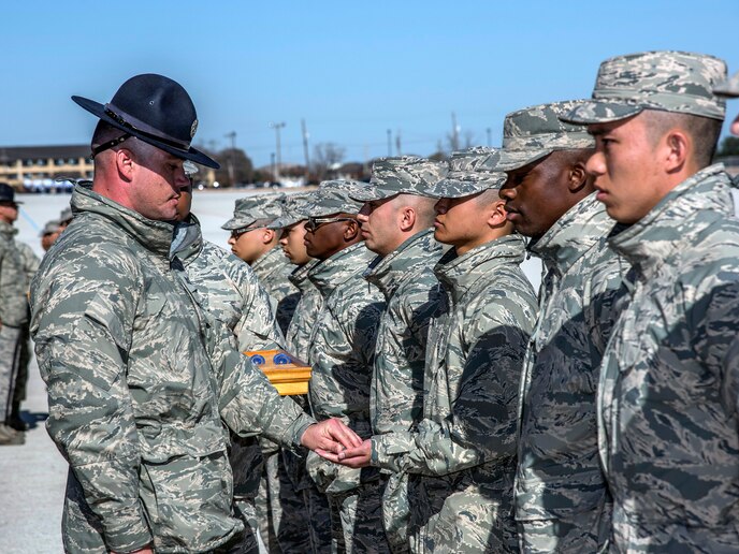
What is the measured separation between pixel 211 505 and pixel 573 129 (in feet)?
6.44

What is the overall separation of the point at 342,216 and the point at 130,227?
330 cm

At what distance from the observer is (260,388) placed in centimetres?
461

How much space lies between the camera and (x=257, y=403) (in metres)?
4.58

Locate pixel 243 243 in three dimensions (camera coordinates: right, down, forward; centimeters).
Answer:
(-108, -29, 968)

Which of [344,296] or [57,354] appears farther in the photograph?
[344,296]

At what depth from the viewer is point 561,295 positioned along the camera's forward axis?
3.65m

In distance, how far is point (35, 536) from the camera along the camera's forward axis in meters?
7.83

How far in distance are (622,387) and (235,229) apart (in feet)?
23.0

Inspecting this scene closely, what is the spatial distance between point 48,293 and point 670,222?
2021 millimetres

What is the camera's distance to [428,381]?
4650 mm

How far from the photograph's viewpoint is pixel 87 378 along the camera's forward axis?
3.60 meters

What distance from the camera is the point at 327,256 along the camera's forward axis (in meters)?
7.34

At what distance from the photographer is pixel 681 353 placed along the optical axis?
2696 millimetres

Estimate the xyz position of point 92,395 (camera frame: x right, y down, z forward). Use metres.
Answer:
(-0.88, 0.38, 3.59)

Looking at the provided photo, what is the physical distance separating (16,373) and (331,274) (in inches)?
240

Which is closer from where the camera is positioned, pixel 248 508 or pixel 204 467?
pixel 204 467

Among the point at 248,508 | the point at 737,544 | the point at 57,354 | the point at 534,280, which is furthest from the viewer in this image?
the point at 534,280

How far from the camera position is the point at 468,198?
4796mm

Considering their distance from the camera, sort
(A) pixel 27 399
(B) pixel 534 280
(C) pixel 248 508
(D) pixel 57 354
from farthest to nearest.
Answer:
1. (B) pixel 534 280
2. (A) pixel 27 399
3. (C) pixel 248 508
4. (D) pixel 57 354

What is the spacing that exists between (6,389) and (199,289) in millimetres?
5632

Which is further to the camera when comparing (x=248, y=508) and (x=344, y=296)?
(x=344, y=296)

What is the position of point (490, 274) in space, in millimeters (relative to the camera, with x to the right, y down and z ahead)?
(491, -11, 4572)
